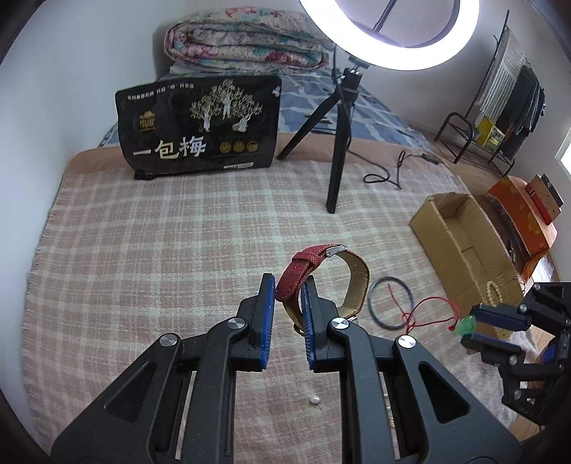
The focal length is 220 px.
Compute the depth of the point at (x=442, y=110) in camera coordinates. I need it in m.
The point at (x=442, y=110) sits about 1.510 m away.
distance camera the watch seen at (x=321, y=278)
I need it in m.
Roughly 0.245 m from the viewpoint.
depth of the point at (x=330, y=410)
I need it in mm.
Roughly 154 mm.
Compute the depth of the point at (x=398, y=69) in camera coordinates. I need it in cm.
The point at (x=398, y=69) sits about 20.2 cm away.
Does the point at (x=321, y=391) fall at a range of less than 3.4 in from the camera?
No
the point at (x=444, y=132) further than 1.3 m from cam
Yes
